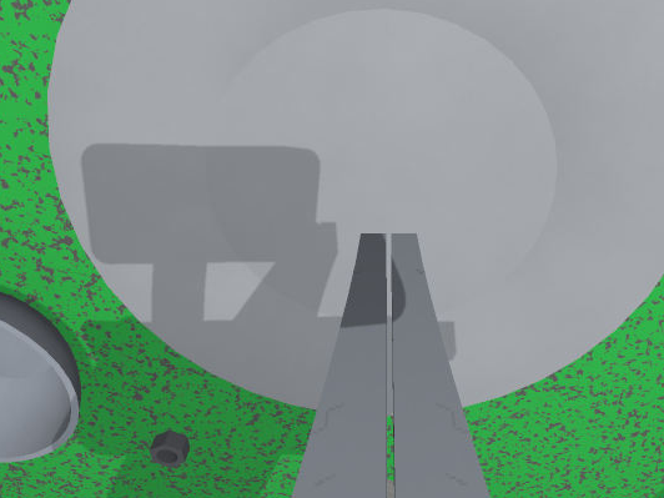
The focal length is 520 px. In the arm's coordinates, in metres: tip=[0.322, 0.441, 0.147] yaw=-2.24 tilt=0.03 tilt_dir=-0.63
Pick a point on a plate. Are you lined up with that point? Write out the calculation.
Plate: pixel (380, 110)
Spot straight below the gripper: (388, 116)
Error right in the picture ~ -0.003 m
Error up in the picture ~ 0.003 m
Picture right, in the arm's axes = (cos(yaw), sin(yaw)) = (cos(-2.24), sin(-2.24)) = (-0.620, -0.784)
Picture up, in the arm's axes = (-sin(yaw), cos(yaw)) = (0.784, -0.620)
Move = error right * picture right + error up * picture up = -0.003 * (-0.620, -0.784) + 0.003 * (0.784, -0.620) = (0.004, 0.000) m
Target = tip + move = (0.322, 0.441) + (0.004, 0.000) = (0.326, 0.441) m
Distance to move = sqrt(0.004**2 + 0.000**2) = 0.004 m
Lined up (within 0.02 m)? 0.004 < 0.02, so yes
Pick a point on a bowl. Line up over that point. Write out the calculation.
Bowl: pixel (0, 377)
Spot straight below the gripper: (388, 116)
Error right in the picture ~ -0.179 m
Error up in the picture ~ -0.122 m
Picture right, in the arm's axes = (cos(yaw), sin(yaw)) = (cos(-2.24), sin(-2.24)) = (-0.620, -0.784)
Picture up, in the arm's axes = (-sin(yaw), cos(yaw)) = (0.784, -0.620)
Move = error right * picture right + error up * picture up = -0.179 * (-0.620, -0.784) + (-0.122) * (0.784, -0.620) = (0.015, 0.216) m
Target = tip + move = (0.322, 0.441) + (0.015, 0.216) = (0.337, 0.657) m
Distance to move = sqrt(0.015**2 + 0.216**2) = 0.217 m
Lined up to begin with (within 0.02 m)? 0.217 >= 0.02, so no
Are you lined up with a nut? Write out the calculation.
Nut: pixel (170, 448)
Spot straight below the gripper: (388, 116)
Error right in the picture ~ -0.109 m
Error up in the picture ~ -0.168 m
Picture right, in the arm's axes = (cos(yaw), sin(yaw)) = (cos(-2.24), sin(-2.24)) = (-0.620, -0.784)
Picture up, in the arm's axes = (-sin(yaw), cos(yaw)) = (0.784, -0.620)
Move = error right * picture right + error up * picture up = -0.109 * (-0.620, -0.784) + (-0.168) * (0.784, -0.620) = (-0.064, 0.190) m
Target = tip + move = (0.322, 0.441) + (-0.064, 0.190) = (0.258, 0.631) m
Distance to move = sqrt((-0.064)**2 + 0.190**2) = 0.200 m
Lined up (within 0.02 m)? 0.200 >= 0.02, so no
